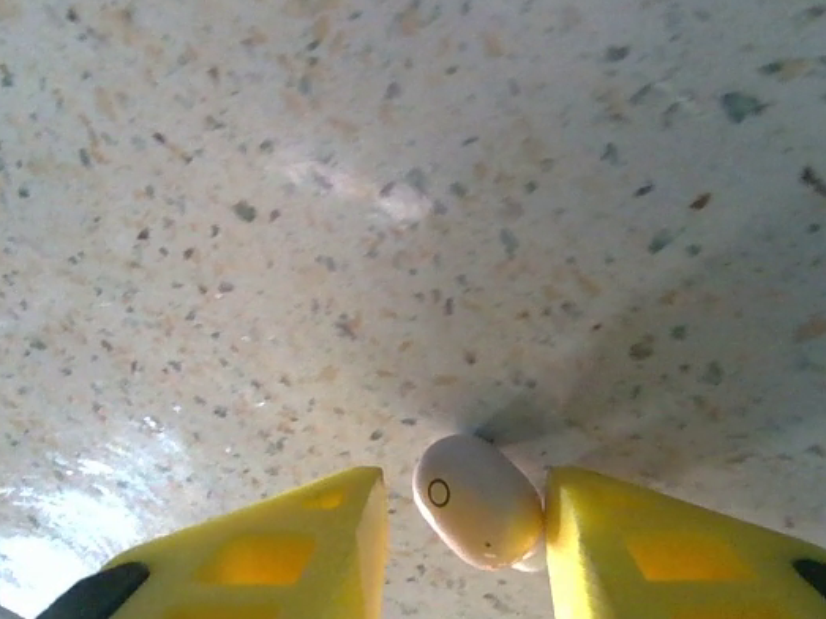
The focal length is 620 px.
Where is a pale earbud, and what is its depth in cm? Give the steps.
Position in the image: (476, 498)
Edge pixels: (446, 544), (520, 471)
Apparent span = √((520 - 446)² + (544 - 471)²) = 104 px
Physical span ≈ 1.5 cm
Distance from the camera = focal length × physical span / apparent span = 620 × 1.5 / 104 = 8.9 cm
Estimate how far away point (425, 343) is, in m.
0.096
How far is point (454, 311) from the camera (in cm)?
9.2
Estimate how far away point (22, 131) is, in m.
0.103
